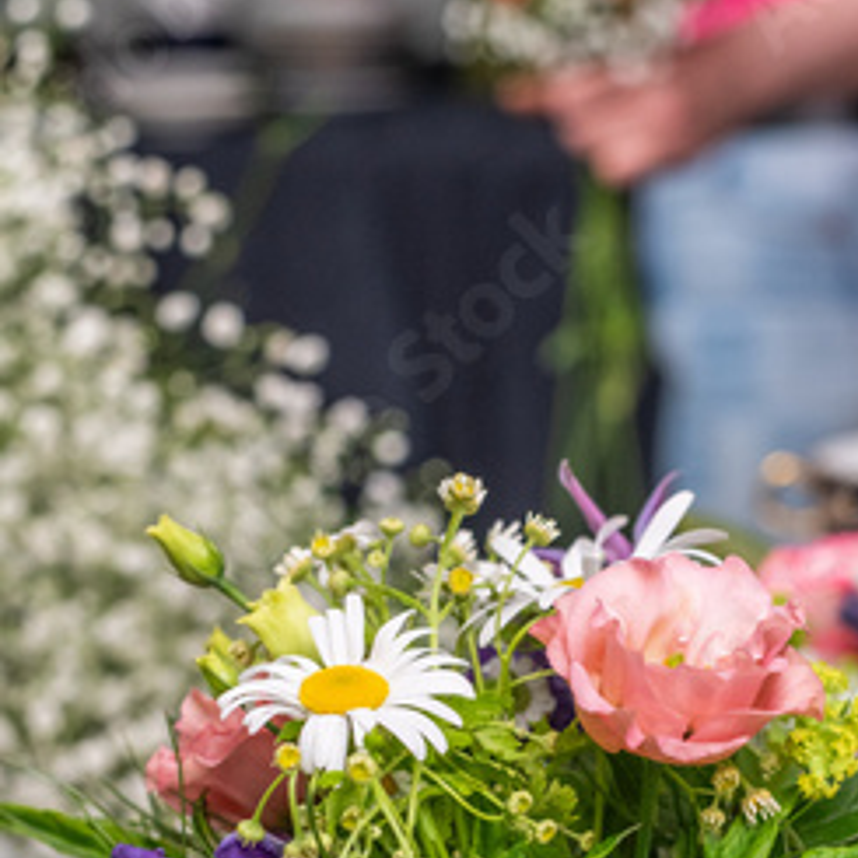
How long is the pink rose at pixel 677,656 at its longest point? Answer in a sentence. Measured end to end, the pink rose at pixel 677,656 is approximately 61 millimeters.
